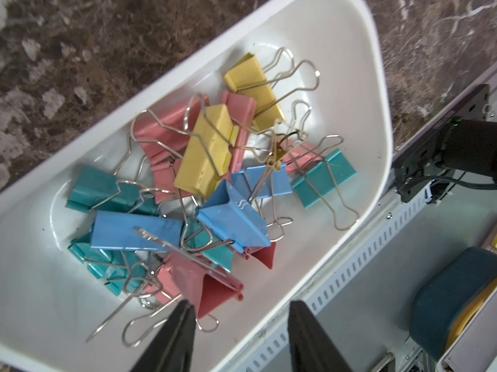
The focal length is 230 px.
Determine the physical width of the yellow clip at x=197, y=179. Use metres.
0.027 m
